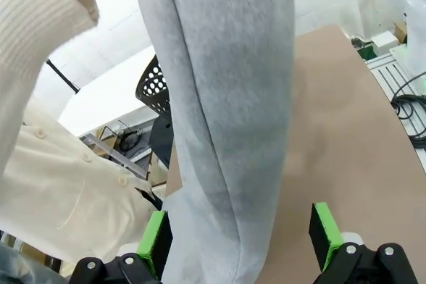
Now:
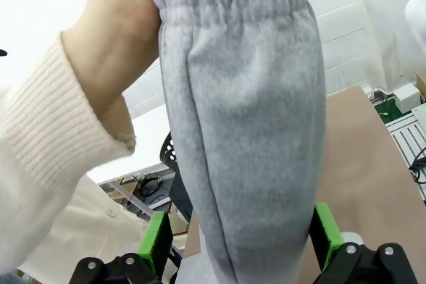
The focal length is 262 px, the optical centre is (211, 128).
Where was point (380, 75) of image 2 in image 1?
[358, 23]
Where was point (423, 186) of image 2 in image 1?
[404, 122]
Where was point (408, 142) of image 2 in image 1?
[386, 79]
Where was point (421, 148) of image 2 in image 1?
[400, 85]
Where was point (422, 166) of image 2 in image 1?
[401, 103]
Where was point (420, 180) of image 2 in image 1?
[400, 115]
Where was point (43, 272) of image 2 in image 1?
[25, 222]
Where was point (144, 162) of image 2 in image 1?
[121, 110]
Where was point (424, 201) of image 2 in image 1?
[409, 136]
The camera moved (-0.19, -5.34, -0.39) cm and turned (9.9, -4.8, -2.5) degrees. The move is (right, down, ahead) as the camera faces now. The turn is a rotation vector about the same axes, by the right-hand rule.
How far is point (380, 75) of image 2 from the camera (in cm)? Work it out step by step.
In image 1: (358, 23)
Lens distortion: too large to triangulate
Depth by eye ~ 161.5 cm
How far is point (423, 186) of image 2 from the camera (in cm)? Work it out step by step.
In image 1: (404, 122)
Lens distortion: too large to triangulate
Depth by eye ~ 52.9 cm
